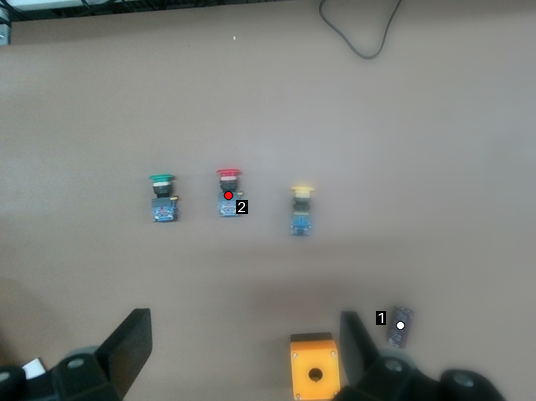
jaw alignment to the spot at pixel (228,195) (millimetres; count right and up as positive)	[-54, 28]
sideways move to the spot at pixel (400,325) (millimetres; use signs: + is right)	226
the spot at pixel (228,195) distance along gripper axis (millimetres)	371
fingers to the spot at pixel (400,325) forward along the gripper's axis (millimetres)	339
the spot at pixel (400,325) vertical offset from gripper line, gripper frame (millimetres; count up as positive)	-183
